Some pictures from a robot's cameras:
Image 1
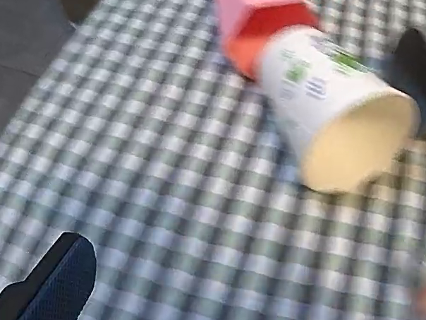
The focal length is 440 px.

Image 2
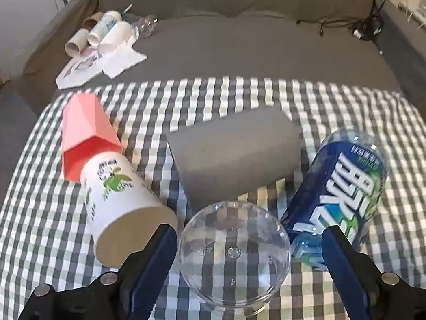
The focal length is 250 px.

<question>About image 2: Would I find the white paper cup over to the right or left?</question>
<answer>left</answer>
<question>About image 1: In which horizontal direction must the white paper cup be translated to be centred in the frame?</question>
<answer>left</answer>
